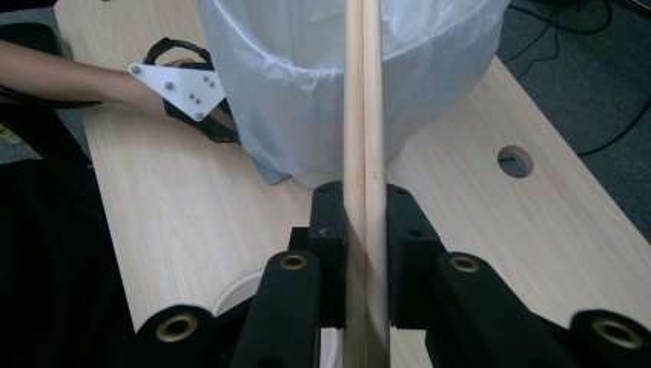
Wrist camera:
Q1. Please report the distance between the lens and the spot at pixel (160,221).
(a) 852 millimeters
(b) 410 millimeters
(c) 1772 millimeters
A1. (b)

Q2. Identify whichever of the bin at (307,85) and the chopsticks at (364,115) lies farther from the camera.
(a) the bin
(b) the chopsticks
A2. (a)

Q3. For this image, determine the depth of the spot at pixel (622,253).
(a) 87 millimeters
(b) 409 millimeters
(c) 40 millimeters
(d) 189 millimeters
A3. (b)

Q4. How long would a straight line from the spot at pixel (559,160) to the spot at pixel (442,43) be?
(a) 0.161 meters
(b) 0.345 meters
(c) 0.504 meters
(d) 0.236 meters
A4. (b)

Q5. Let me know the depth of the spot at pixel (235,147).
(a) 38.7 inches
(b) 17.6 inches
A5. (b)

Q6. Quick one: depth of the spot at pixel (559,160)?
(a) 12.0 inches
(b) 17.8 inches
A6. (b)

